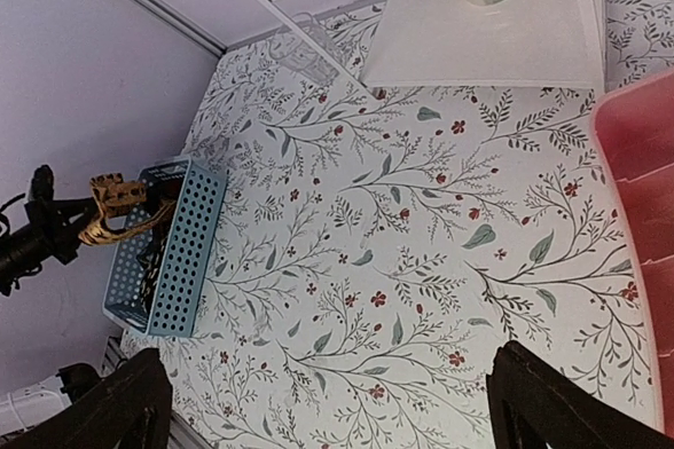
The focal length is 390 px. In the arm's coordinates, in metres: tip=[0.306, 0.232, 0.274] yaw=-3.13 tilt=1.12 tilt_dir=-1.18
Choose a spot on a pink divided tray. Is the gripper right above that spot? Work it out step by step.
Pink divided tray: pixel (642, 119)
Spot straight below the gripper: (526, 360)
Offset right in the picture ≈ 0.152 m
Offset up in the picture ≈ 0.151 m
Picture right, in the arm's axes = (cos(yaw), sin(yaw)) = (cos(-3.13), sin(-3.13)) = (-1.000, -0.012)
Picture up, in the arm's axes = (-sin(yaw), cos(yaw)) = (0.012, -1.000)
Move = offset right × picture right + offset up × picture up = 0.152 × (-1.000, -0.012) + 0.151 × (0.012, -1.000) = (-0.150, -0.153) m
Goal = tip + move = (0.306, 0.232) + (-0.150, -0.153) = (0.156, 0.079) m
Length of the move = √((-0.150)² + (-0.153)²) = 0.214 m
Lined up (within 0.02 m)? 0.214 ≥ 0.02, so no
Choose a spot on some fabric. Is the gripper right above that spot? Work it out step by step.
Fabric: pixel (406, 230)
Spot straight below the gripper: (526, 360)
Offset right in the picture ≈ -0.099 m
Offset up in the picture ≈ 0.150 m
Picture right, in the arm's axes = (cos(yaw), sin(yaw)) = (cos(-3.13), sin(-3.13)) = (-1.000, -0.012)
Picture up, in the arm's axes = (-sin(yaw), cos(yaw)) = (0.012, -1.000)
Move = offset right × picture right + offset up × picture up = -0.099 × (-1.000, -0.012) + 0.150 × (0.012, -1.000) = (0.101, -0.149) m
Goal = tip + move = (0.306, 0.232) + (0.101, -0.149) = (0.407, 0.083) m
Length of the move = √(0.101² + (-0.149)²) = 0.180 m
Lined up (within 0.02 m)? 0.180 ≥ 0.02, so no
